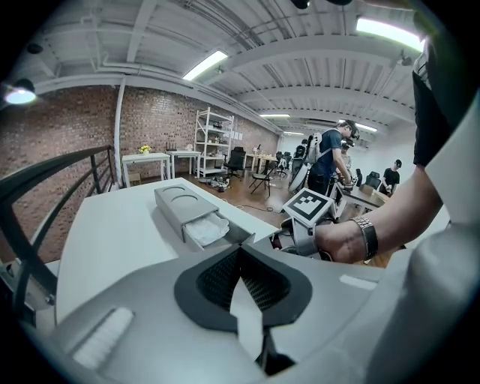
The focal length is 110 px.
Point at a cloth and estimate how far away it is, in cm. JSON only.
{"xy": [204, 229], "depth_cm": 23.4}
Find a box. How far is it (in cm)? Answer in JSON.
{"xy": [176, 204], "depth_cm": 28.0}
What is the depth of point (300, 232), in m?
0.147
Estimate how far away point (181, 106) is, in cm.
235.4
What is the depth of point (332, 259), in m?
0.117
